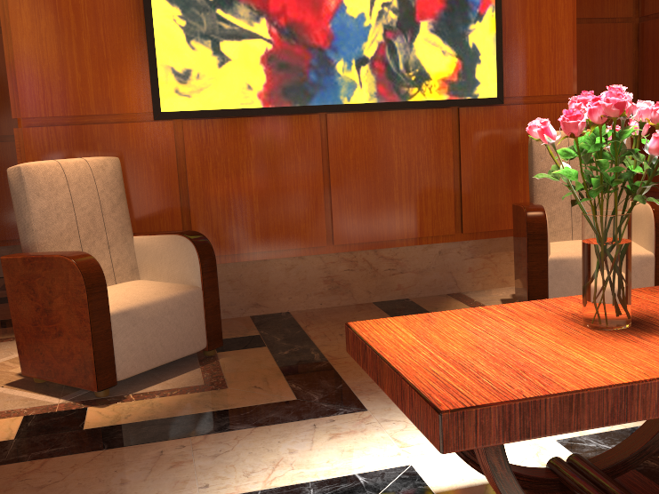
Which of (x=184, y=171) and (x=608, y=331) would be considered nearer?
(x=608, y=331)

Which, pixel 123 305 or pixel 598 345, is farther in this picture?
pixel 123 305

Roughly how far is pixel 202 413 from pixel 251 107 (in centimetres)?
186

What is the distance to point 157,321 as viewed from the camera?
3454 mm

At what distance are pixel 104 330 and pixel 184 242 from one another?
2.06ft

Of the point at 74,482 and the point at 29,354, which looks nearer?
the point at 74,482

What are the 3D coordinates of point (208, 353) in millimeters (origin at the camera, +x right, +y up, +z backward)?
(-571, -503, -3764)

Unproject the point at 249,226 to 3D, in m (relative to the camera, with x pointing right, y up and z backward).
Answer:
(-0.45, 0.12, -4.43)

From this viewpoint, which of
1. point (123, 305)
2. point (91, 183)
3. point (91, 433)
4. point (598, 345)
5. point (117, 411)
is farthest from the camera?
point (91, 183)

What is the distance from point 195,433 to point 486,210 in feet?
8.33

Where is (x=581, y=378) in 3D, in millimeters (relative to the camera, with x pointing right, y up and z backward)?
(514, -268, -1587)

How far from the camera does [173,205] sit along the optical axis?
170 inches

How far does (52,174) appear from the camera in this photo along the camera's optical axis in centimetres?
356

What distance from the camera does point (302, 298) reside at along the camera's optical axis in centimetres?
460

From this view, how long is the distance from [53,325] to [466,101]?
2567mm

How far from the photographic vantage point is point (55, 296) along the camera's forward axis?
129 inches

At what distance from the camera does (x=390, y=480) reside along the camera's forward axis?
2.37 metres

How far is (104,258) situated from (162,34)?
4.07 feet

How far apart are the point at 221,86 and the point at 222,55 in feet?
0.53

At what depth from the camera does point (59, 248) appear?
354cm

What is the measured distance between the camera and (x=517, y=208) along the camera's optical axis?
4.21 meters

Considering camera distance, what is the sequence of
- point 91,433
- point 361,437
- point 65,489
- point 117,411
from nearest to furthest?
point 65,489
point 361,437
point 91,433
point 117,411

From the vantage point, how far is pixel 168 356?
139 inches
